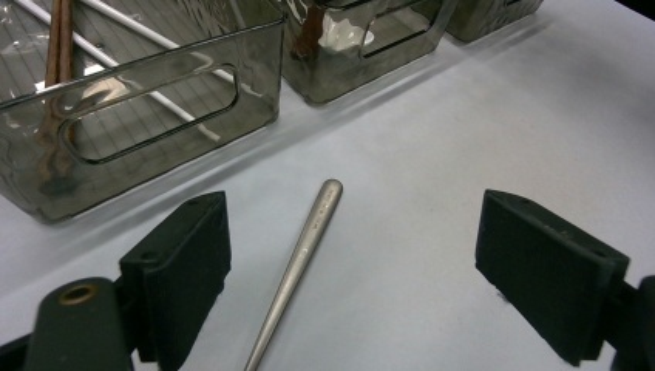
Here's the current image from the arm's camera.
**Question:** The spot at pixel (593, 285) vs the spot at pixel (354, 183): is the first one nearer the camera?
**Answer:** Yes.

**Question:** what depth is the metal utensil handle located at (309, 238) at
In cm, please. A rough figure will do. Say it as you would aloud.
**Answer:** Nineteen centimetres.

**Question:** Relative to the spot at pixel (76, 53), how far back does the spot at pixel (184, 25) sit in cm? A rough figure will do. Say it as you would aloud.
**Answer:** Four centimetres.

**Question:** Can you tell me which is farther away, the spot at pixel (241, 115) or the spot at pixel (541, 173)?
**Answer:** The spot at pixel (541, 173).

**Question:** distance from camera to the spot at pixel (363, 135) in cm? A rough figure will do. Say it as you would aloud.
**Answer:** Twenty-four centimetres.

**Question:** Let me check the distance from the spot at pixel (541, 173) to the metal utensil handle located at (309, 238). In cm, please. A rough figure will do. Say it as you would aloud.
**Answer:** Eighteen centimetres.

